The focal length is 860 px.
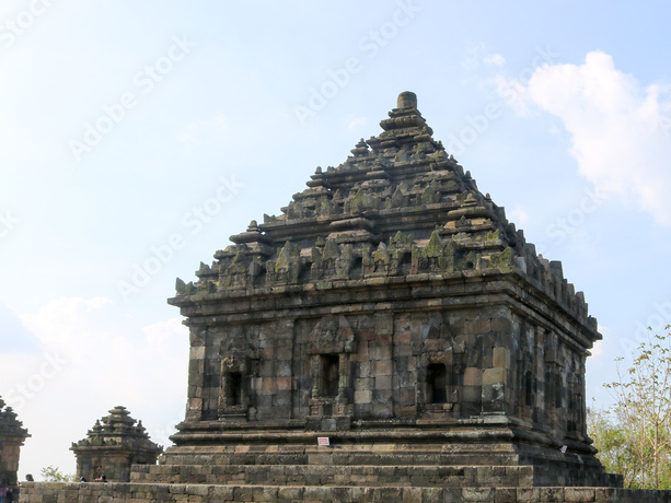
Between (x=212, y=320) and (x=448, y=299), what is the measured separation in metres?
7.33

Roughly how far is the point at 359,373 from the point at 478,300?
12.4ft

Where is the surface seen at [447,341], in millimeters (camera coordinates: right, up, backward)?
(2769, -2241, -21124)

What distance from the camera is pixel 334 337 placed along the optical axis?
2263 cm

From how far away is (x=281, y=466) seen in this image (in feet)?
70.0

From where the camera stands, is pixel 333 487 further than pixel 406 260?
No

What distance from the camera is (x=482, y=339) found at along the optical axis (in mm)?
20670

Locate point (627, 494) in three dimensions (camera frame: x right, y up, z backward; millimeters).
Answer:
(5789, -4836, -16459)

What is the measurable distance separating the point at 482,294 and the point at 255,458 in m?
7.41

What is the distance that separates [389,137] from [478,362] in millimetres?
9800

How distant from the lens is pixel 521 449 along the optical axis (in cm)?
1973

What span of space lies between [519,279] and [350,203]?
20.9 feet

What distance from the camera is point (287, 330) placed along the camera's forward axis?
2368 cm

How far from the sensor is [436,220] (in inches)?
948

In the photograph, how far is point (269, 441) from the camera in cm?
2298

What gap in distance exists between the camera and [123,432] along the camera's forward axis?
38.8 metres

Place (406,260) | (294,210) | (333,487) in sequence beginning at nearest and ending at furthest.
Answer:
(333,487), (406,260), (294,210)

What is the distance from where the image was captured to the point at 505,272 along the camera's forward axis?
20210mm

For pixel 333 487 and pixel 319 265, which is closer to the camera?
pixel 333 487

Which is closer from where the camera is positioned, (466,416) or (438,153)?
(466,416)

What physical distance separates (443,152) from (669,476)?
25948 mm

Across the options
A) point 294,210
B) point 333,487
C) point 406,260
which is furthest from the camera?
point 294,210

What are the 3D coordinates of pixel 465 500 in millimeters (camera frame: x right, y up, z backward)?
(2584, -4955, -16789)
